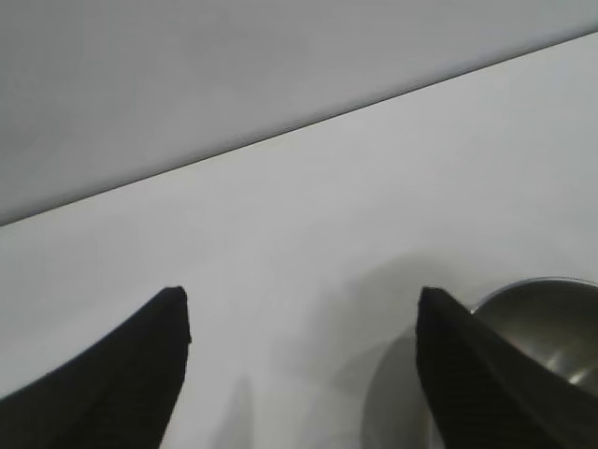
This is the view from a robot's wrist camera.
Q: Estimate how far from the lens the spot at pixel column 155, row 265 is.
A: 364 mm.
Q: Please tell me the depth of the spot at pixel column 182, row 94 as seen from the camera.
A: 368 mm.
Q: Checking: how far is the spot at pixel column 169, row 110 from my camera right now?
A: 374 mm.
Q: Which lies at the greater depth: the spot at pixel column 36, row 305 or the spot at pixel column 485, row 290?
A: The spot at pixel column 485, row 290.
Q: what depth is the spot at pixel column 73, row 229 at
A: 364 mm.
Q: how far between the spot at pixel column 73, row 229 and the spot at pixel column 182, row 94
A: 130 mm.
